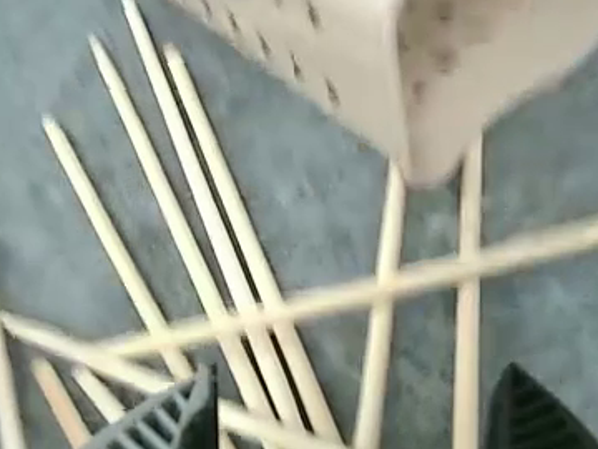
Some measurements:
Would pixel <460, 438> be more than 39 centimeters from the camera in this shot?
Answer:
No.
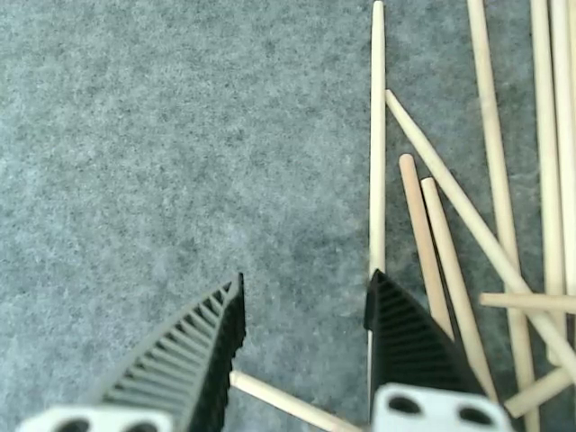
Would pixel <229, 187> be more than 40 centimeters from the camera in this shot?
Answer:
No.
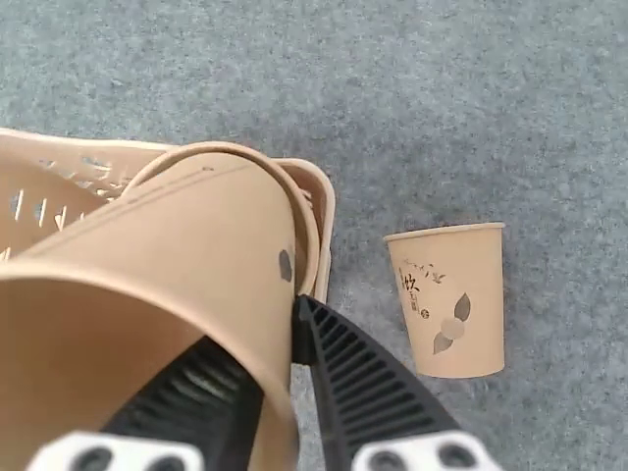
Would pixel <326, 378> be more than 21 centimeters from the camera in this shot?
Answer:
No.
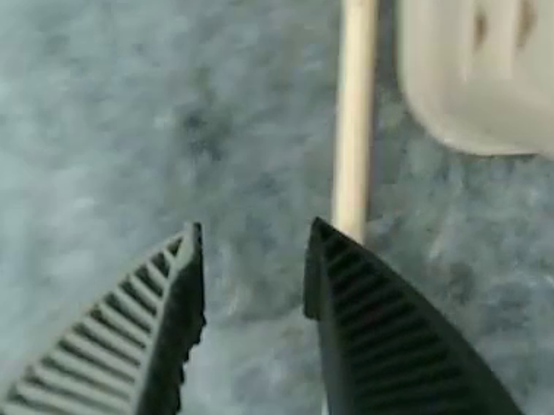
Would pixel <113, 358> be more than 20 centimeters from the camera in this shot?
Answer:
No.
